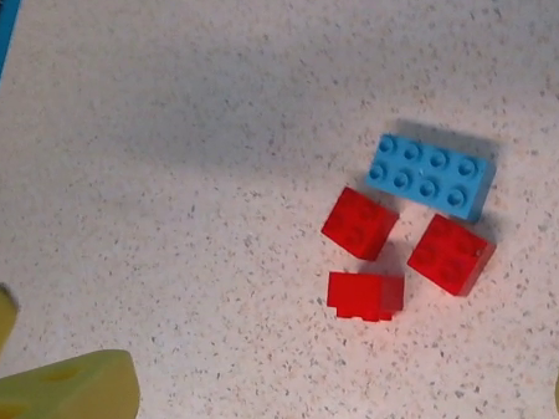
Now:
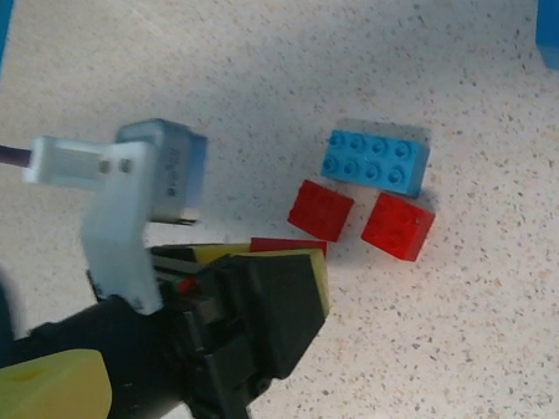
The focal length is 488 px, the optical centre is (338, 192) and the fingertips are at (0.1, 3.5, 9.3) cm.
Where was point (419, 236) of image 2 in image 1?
[476, 270]
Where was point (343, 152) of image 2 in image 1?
[394, 161]
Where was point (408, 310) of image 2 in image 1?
[453, 351]
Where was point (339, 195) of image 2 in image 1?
[382, 208]
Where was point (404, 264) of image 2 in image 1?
[454, 298]
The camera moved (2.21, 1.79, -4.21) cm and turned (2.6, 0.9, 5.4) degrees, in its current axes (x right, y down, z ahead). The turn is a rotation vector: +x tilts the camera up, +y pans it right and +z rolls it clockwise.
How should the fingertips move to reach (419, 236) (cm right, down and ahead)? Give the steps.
Same point in image 1: (476, 270)
Lens distortion: small
With the camera's turn undone = (476, 270) rotated by (-2.6, -0.9, -5.4) degrees = (477, 279)
Parallax in x = 477 - 419 = 58 px
Pixels from centre = 477 - 338 = 139 px
Depth = (focal length * move right - pixels from centre * move ahead) / parallax = (488 * 2.21 - 139 * (-4.21)) / 58 = (1078.48 - (-585.19)) / 58 = 1663.67 / 58 = 28.7 cm
Right of the camera = (x - centre x) * depth / focal length = (419 - 338) * 28.7 / 488 = 4.8 cm
Down from the camera = (y - centre y) * depth / focal length = (236 - 192) * 28.7 / 488 = 2.6 cm
Offset = (right, down, depth) - fingertips = (4.8, 2.6, 28.7) - (0.1, 3.5, 9.3) = (4.7, -0.9, 19.4) cm
Is that point where the fingertips would close? no
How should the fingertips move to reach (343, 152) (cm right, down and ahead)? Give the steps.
Same point in image 1: (394, 161)
Lens distortion: small
With the camera's turn undone = (394, 161) rotated by (-2.6, -0.9, -5.4) degrees = (384, 178)
Parallax in x = 384 - 343 = 41 px
Pixels from centre = 384 - 338 = 46 px
Depth = (focal length * move right - pixels from centre * move ahead) / parallax = (488 * 2.21 - 46 * (-4.21)) / 41 = (1078.48 - (-193.66)) / 41 = 1272.14 / 41 = 31.0 cm
Right of the camera = (x - centre x) * depth / focal length = (343 - 338) * 31.0 / 488 = 0.3 cm
Down from the camera = (y - centre y) * depth / focal length = (152 - 192) * 31.0 / 488 = -2.5 cm
Offset = (right, down, depth) - fingertips = (0.3, -2.5, 31.0) - (0.1, 3.5, 9.3) = (0.2, -6.0, 21.7) cm
Is that point where the fingertips would close? no
